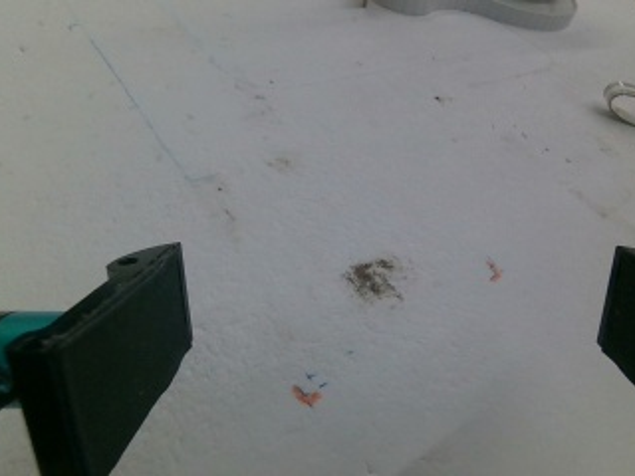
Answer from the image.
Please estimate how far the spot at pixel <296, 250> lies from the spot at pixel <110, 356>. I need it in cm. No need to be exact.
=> 11
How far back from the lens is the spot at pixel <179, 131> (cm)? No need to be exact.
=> 21
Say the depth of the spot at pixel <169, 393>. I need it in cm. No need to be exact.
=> 13
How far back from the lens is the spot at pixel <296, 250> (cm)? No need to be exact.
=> 17
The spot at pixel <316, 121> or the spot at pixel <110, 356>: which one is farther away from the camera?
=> spot at pixel <316, 121>
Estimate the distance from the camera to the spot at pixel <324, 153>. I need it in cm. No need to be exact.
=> 22
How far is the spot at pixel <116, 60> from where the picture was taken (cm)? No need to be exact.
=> 24
